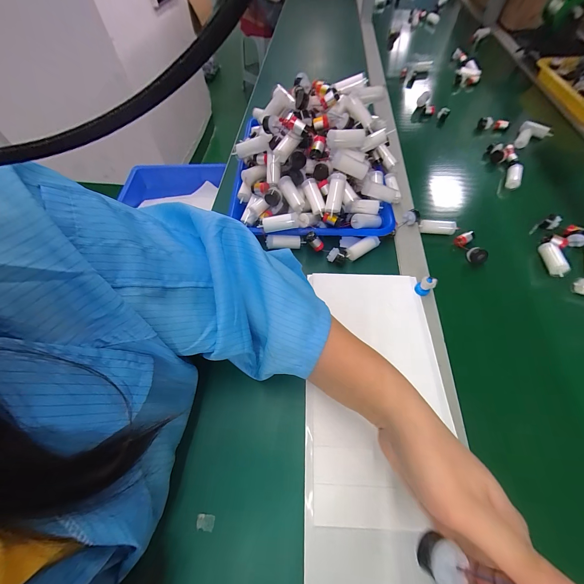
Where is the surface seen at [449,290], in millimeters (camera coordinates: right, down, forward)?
(256, -3, 430)

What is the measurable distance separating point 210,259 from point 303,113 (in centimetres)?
24.0

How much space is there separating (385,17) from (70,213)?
155.5 centimetres

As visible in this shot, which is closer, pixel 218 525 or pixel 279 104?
pixel 218 525

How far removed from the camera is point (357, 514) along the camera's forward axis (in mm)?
234

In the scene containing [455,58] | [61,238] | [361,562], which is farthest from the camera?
[455,58]

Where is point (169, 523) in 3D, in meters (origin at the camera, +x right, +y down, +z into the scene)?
(-0.107, 0.202, 0.231)

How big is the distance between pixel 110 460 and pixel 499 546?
0.768ft

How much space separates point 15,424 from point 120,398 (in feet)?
0.154

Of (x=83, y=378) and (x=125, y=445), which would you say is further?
(x=125, y=445)

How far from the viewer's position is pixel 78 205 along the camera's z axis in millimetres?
174

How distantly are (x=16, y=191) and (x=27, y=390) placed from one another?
0.343 ft

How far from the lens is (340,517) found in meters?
0.234

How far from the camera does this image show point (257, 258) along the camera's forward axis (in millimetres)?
273

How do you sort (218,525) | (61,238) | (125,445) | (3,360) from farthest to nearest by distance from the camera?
(218,525) > (125,445) > (61,238) > (3,360)

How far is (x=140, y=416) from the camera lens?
0.665ft

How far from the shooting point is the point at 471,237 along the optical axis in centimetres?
40.4

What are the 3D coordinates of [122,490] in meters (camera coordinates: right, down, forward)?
(-0.118, 0.137, 0.184)

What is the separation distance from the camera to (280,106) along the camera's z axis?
0.380 metres

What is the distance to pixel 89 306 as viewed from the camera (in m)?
0.161

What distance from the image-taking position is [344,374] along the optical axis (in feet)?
0.703

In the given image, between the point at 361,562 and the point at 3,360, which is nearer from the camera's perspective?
the point at 3,360

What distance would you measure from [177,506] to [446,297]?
17.83 inches
